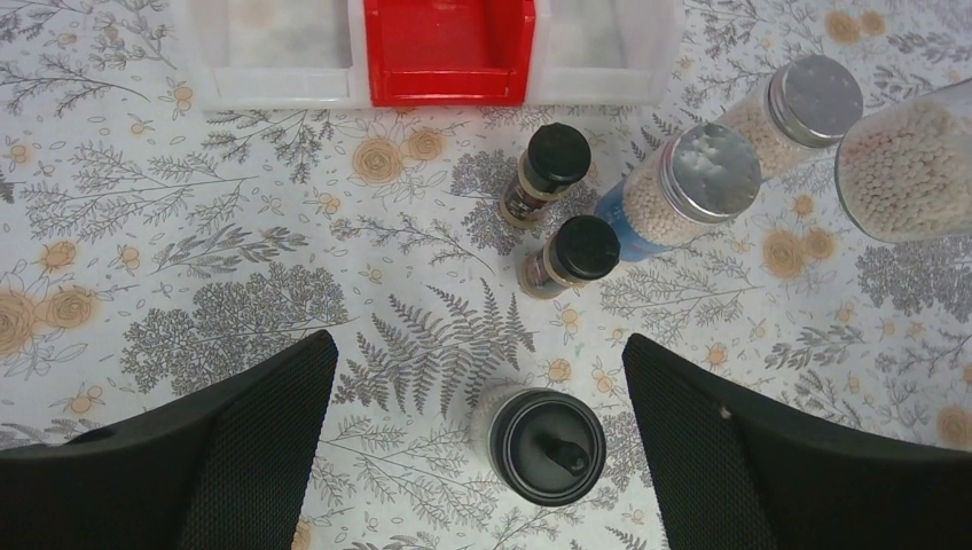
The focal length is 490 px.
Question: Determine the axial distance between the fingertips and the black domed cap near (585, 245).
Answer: 127 mm more.

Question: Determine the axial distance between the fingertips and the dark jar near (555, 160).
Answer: 172 mm more.

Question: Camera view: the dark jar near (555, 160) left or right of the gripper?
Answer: For the dark jar near (555, 160), it's right.

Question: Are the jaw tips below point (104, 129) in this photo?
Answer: Yes.

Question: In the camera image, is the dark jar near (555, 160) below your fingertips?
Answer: No.

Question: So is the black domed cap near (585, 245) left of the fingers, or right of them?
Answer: Pretty sure it's right.

